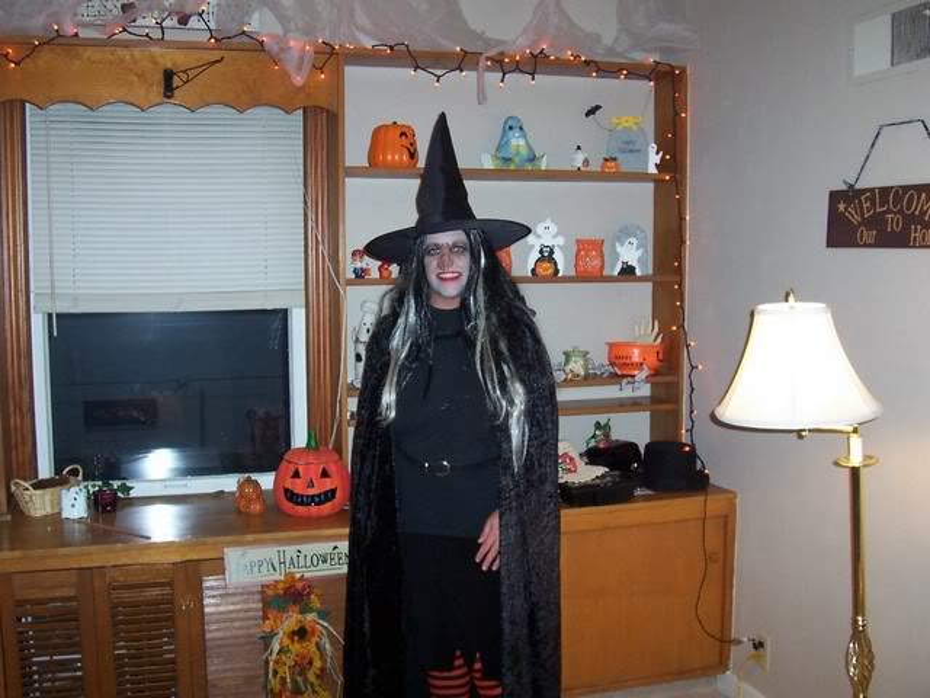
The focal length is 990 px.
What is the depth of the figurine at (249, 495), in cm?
318.7
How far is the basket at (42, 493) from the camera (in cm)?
308.5
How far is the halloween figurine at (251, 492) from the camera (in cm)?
318.7
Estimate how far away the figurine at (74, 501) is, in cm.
314.5
